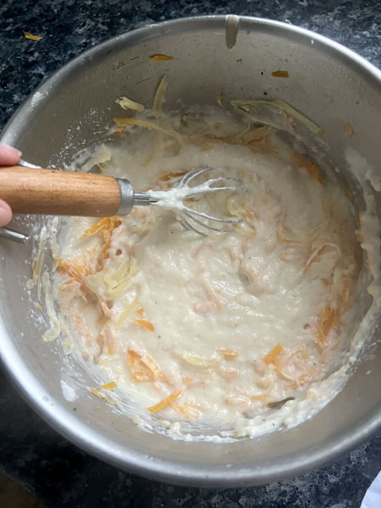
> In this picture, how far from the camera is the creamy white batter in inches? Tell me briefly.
The creamy white batter lies at roughly 15.3 inches from the camera.
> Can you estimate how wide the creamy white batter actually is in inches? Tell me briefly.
The creamy white batter is approximately 7.3 inches in width.
